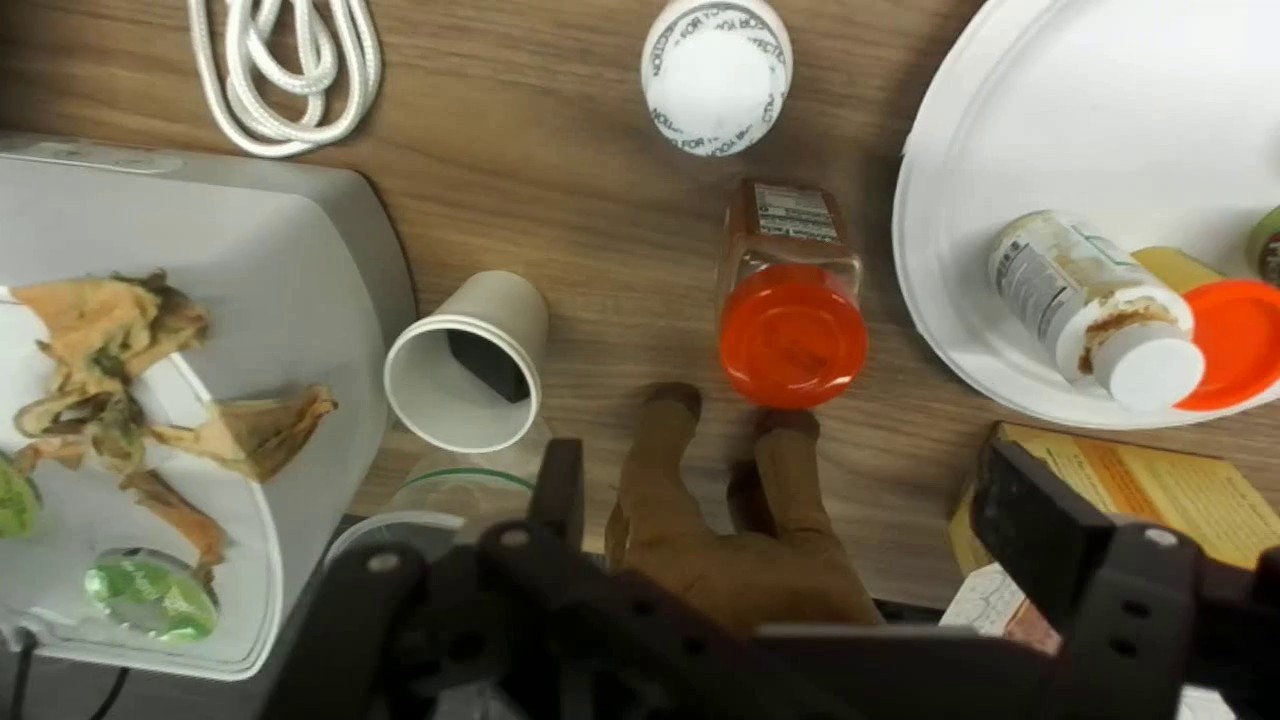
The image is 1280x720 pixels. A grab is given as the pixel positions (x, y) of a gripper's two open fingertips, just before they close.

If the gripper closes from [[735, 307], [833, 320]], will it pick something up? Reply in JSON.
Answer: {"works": false, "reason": "too_narrow"}

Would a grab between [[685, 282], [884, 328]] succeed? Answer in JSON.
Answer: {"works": true}

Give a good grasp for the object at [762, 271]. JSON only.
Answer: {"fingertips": [[687, 291], [882, 322]]}

